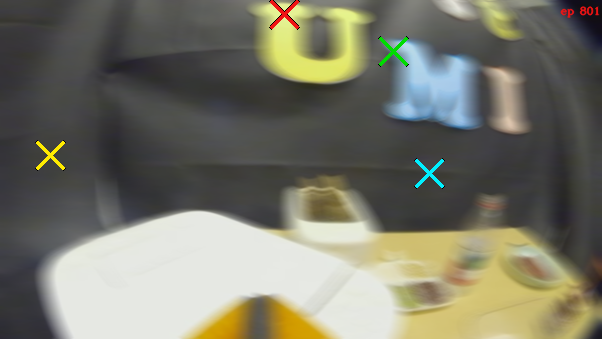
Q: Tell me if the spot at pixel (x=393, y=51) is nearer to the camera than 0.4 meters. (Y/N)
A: N.
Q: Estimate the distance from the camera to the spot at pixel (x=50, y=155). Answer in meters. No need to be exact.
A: 0.46 meters.
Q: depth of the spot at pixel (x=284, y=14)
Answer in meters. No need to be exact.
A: 0.66 meters.
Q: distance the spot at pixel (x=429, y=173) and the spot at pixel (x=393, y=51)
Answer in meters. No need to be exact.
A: 0.47 meters.
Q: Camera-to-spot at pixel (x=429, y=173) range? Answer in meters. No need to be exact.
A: 0.80 meters.
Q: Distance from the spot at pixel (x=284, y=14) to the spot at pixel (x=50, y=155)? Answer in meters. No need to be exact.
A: 0.86 meters.
